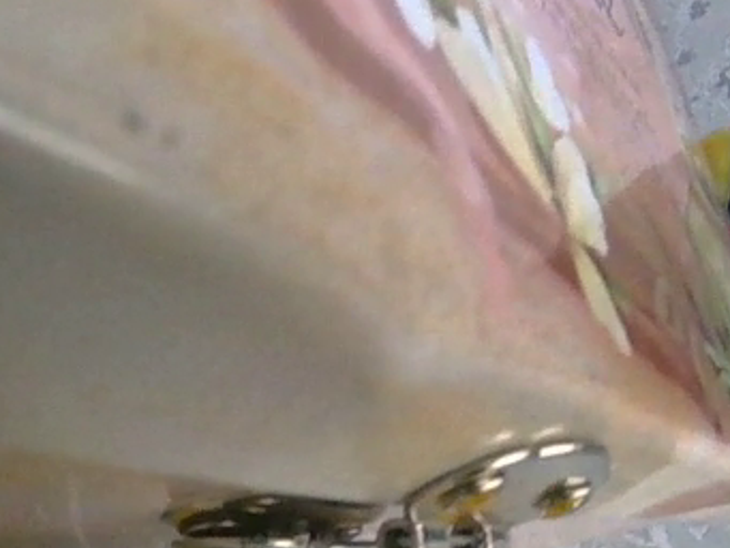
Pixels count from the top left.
Depth of point [589, 183] from the viewer?
1) 1.7 in
2) 7.3 in
3) 3.5 in
4) 15.0 in
Answer:
3
Does the camera see point [677, 148] at a greater distance than point [257, 495]?
1) No
2) Yes
Answer:
2
What's the depth to point [260, 463]?
1) 2.5 in
2) 1.4 in
Answer:
1
Point [257, 495] to point [504, 491], how far?
1) 0.4 in
2) 0.9 in
Answer:
2
Is point [482, 465] nearer to the camera than point [677, 332], or the other way round?
1) point [482, 465]
2) point [677, 332]
Answer:
1
Checking: how far is point [504, 491] from my camera right now?
1) 4.5 in
2) 3.0 in
Answer:
2
